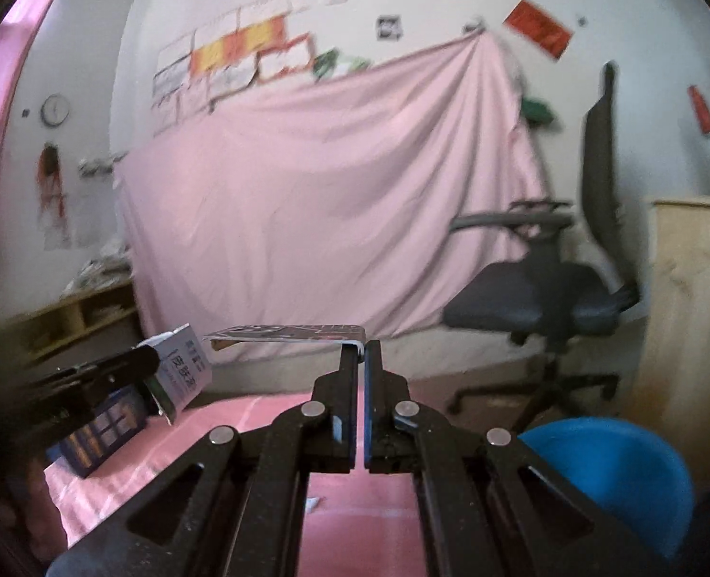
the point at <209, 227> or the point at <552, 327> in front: The point at <552, 327>
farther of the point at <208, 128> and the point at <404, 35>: The point at <208, 128>
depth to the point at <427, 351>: 1.19 m
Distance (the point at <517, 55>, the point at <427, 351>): 1.39 m
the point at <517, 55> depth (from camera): 0.82 m
